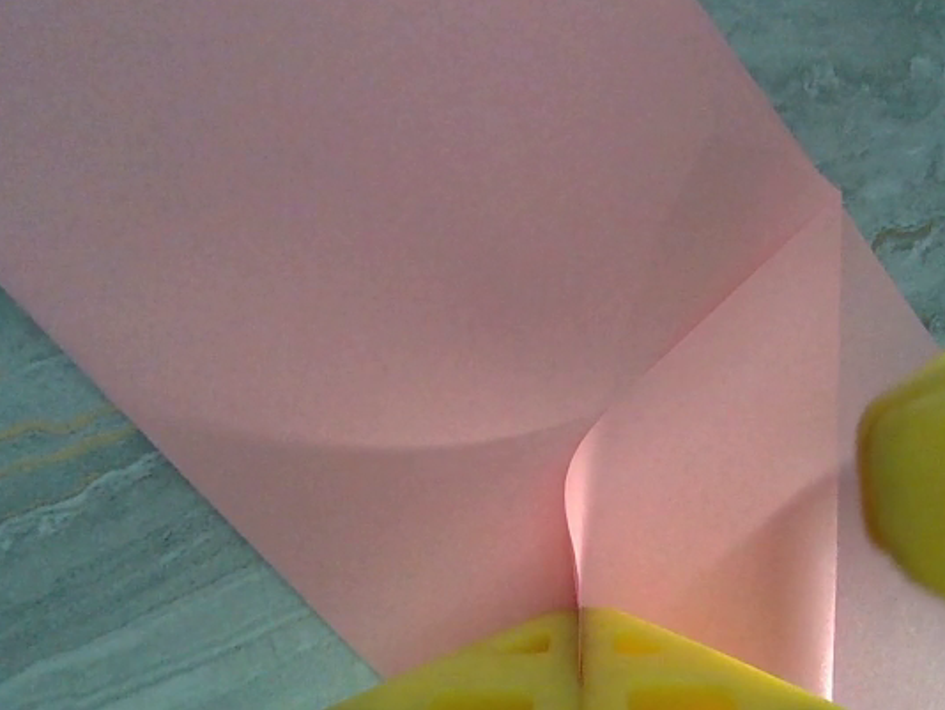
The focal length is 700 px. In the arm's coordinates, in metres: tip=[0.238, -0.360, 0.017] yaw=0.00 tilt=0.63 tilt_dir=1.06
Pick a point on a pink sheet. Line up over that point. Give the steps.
Pink sheet: at (457, 262)
Spot straight below the gripper: (570, 646)
Offset right in the image ≈ -0.016 m
Offset up in the image ≈ 0.052 m
Image right, in the arm's axes = (cos(yaw), sin(yaw)) = (cos(0.00), sin(0.00)) = (1.000, 0.000)
Image up, in the arm's axes = (-sin(yaw), cos(yaw)) = (0.000, 1.000)
Move = offset right · image right + offset up · image up = -0.016 · (1.000, 0.000) + 0.052 · (0.000, 1.000) = (-0.016, 0.052) m
New position = tip + move = (0.238, -0.360) + (-0.016, 0.052) = (0.222, -0.308) m
Length of the move = √((-0.016)² + 0.052²) = 0.054 m
Lined up before the move (within 0.02 m)? 0.054 ≥ 0.02, so no
